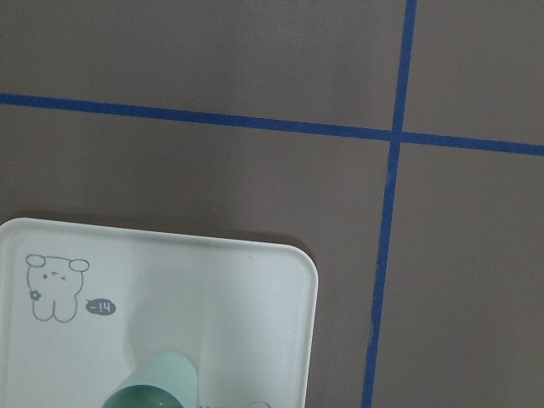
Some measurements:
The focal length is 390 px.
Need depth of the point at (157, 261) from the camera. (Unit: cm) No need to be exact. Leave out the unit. 38
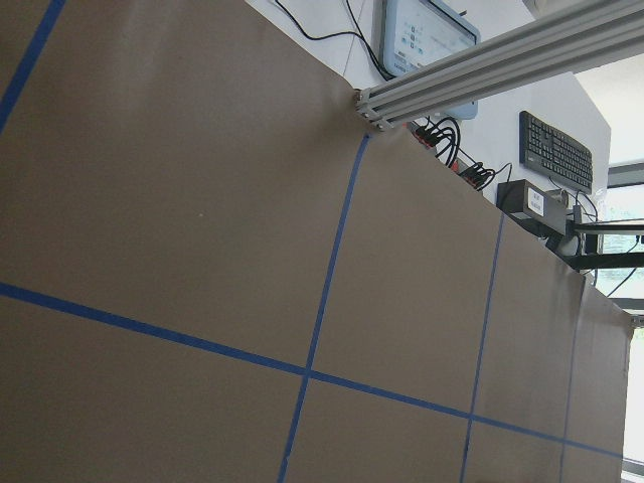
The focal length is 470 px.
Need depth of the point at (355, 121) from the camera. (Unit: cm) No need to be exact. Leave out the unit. 67
